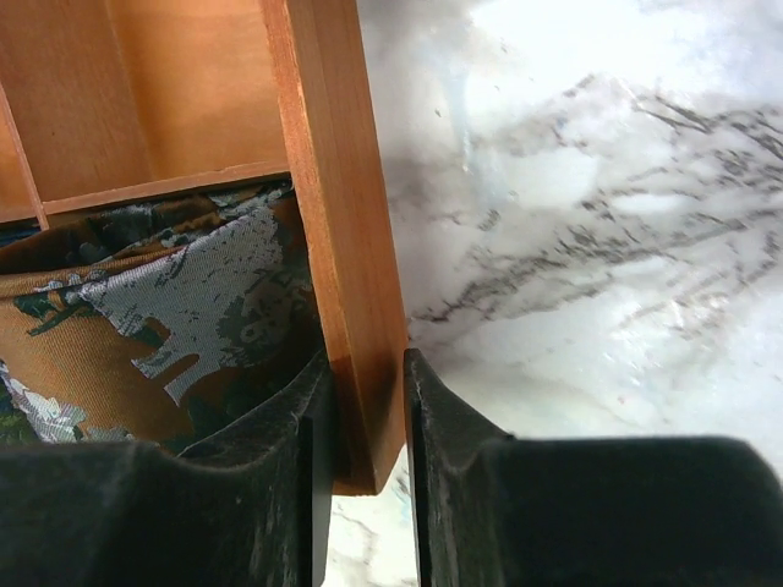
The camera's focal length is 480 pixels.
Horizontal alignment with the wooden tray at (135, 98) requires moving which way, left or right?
left
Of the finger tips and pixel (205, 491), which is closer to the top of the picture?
the finger tips
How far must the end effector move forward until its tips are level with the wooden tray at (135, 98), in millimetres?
83
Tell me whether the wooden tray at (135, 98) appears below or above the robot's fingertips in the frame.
above
